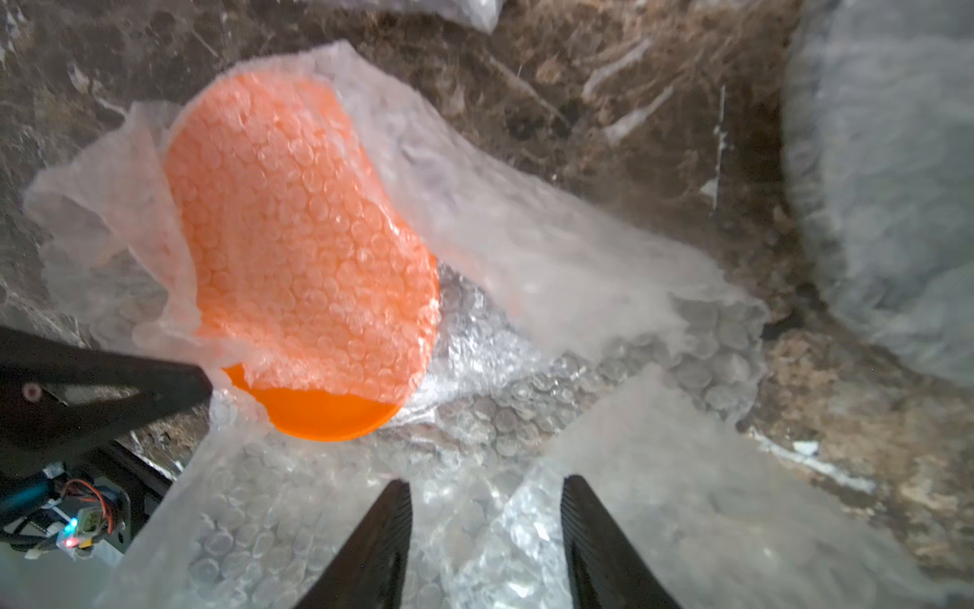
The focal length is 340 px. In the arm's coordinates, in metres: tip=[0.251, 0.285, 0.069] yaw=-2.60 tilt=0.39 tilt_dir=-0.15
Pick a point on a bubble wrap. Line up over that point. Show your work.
Bubble wrap: at (522, 326)
Spot straight below the gripper: (527, 397)
Offset right in the image ~ -0.003 m
Offset up in the image ~ 0.031 m
Image right, in the arm's axes = (cos(yaw), sin(yaw)) = (cos(-2.60), sin(-2.60)) = (-0.857, -0.516)
Image up, in the arm's axes = (-sin(yaw), cos(yaw)) = (0.516, -0.857)
Move = offset right * image right + offset up * image up = -0.003 * (-0.857, -0.516) + 0.031 * (0.516, -0.857) = (0.019, -0.025) m
Target = tip + move = (0.251, 0.285) + (0.019, -0.025) = (0.270, 0.260) m
Distance to move = sqrt(0.019**2 + (-0.025)**2) = 0.031 m
Lined up to begin with (within 0.02 m)? 0.031 >= 0.02, so no
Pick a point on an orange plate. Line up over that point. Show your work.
Orange plate: at (319, 284)
Spot straight below the gripper: (527, 397)
Offset right in the image ~ -0.089 m
Offset up in the image ~ 0.044 m
Image right, in the arm's axes = (cos(yaw), sin(yaw)) = (cos(-2.60), sin(-2.60)) = (-0.857, -0.516)
Image up, in the arm's axes = (-sin(yaw), cos(yaw)) = (0.516, -0.857)
Move = offset right * image right + offset up * image up = -0.089 * (-0.857, -0.516) + 0.044 * (0.516, -0.857) = (0.099, 0.008) m
Target = tip + move = (0.251, 0.285) + (0.099, 0.008) = (0.350, 0.293) m
Distance to move = sqrt(0.099**2 + 0.008**2) = 0.099 m
Lined up to begin with (within 0.02 m)? 0.099 >= 0.02, so no
